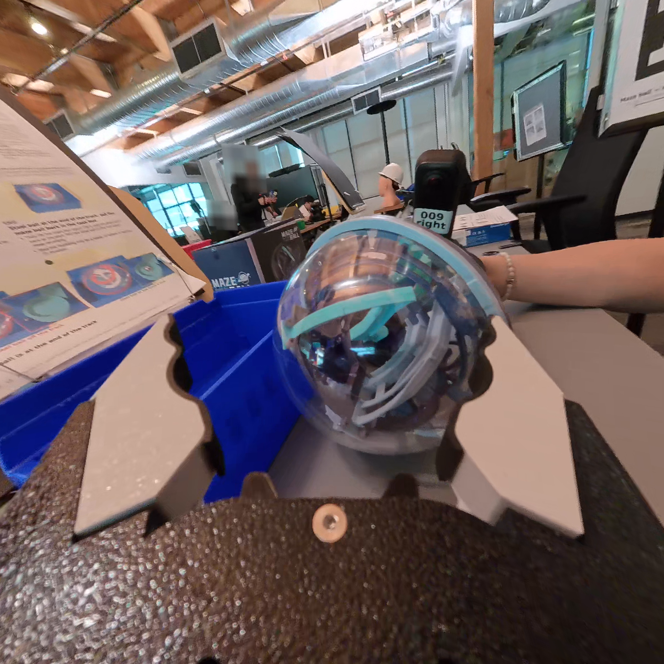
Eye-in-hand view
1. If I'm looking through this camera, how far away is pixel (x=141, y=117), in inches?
154.6in
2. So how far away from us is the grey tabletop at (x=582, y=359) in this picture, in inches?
10.2in
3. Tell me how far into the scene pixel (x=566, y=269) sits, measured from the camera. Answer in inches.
12.7in
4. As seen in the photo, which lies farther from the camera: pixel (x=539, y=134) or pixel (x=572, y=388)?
pixel (x=539, y=134)
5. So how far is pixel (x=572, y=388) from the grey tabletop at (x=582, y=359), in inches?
1.9in
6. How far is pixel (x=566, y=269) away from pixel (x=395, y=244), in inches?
11.5in
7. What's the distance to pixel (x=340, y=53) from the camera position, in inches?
182.9in
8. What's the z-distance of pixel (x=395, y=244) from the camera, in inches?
6.1in
